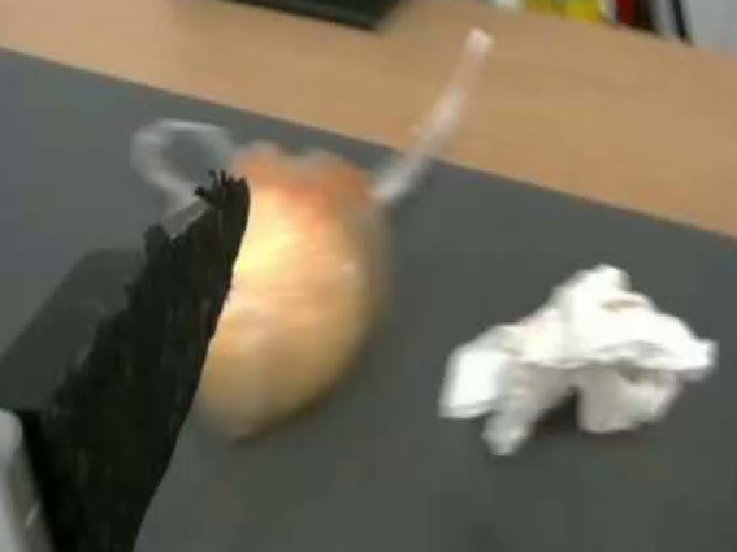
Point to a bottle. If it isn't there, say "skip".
skip
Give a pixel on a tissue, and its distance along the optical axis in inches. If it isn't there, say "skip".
(584, 356), 9 inches
